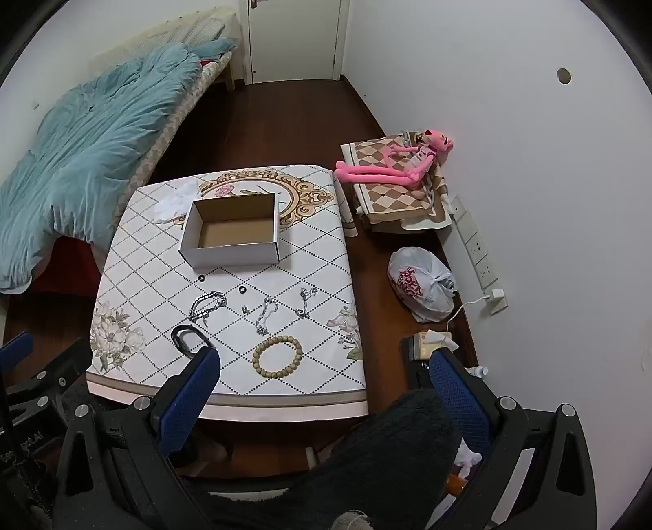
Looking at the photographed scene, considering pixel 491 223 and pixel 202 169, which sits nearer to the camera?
pixel 491 223

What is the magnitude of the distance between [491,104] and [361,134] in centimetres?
106.4

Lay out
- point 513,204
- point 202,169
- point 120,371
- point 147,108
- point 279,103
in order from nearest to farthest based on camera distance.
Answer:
point 120,371, point 513,204, point 147,108, point 202,169, point 279,103

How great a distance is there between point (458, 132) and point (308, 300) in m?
0.789

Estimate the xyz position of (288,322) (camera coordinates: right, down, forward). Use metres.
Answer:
(-0.060, 0.075, 0.414)

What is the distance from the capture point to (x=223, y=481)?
1.026ft

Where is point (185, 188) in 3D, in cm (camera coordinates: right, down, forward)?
(-34.1, -21.9, 52.3)

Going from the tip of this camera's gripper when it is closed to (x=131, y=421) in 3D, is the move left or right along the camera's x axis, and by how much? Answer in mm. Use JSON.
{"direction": "left", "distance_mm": 62}

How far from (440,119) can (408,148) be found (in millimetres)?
190

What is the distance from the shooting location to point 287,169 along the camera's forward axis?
585mm

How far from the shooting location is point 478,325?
0.745 meters

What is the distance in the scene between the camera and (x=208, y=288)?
429mm

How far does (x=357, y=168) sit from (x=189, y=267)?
726 mm

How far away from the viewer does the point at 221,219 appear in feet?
1.616

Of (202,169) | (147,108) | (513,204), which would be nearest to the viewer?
(513,204)

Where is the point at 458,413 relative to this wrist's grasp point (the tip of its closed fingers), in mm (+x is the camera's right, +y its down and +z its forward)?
(52, 17, -52)

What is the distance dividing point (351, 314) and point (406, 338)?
50.1 centimetres

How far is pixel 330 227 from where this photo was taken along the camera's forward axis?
50.8cm

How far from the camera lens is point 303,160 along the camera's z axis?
1264 millimetres

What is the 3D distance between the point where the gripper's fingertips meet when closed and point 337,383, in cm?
27.8

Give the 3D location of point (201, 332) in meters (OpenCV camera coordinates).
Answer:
(-0.211, 0.095, 0.392)

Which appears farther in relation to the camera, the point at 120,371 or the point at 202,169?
the point at 202,169

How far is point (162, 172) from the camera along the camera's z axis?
1.177 meters

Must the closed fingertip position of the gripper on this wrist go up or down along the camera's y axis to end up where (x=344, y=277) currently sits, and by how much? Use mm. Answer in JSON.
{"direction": "up", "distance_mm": 37}

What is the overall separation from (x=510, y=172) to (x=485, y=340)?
0.545 m

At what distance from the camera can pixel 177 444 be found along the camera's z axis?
0.206 ft

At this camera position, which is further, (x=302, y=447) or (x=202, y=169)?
(x=202, y=169)
